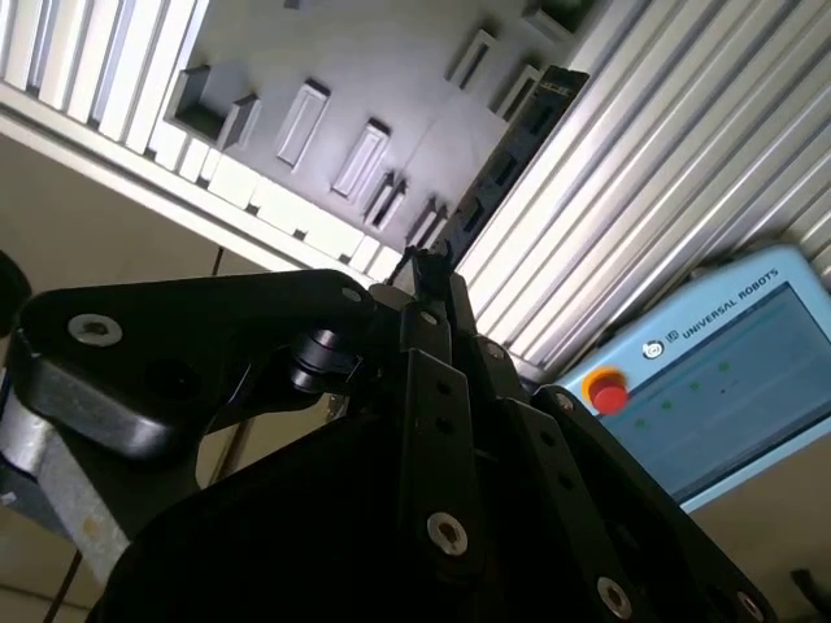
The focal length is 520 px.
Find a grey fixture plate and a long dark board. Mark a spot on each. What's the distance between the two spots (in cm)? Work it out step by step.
Grey fixture plate: pixel (338, 77), depth: about 33.5 cm
Long dark board: pixel (513, 151), depth: about 15.0 cm
Offset across the image: about 13.2 cm
Depth offset = 33.5 - 15.0 = 18.5 cm
Total distance = sqrt(offset across the image^2 + depth offset^2) = sqrt(13.2^2 + 18.5^2) = 22.7 cm
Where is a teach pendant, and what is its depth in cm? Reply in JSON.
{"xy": [713, 377], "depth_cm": 42.6}
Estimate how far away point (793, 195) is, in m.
0.382
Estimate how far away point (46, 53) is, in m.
0.335
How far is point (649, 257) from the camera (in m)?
0.408
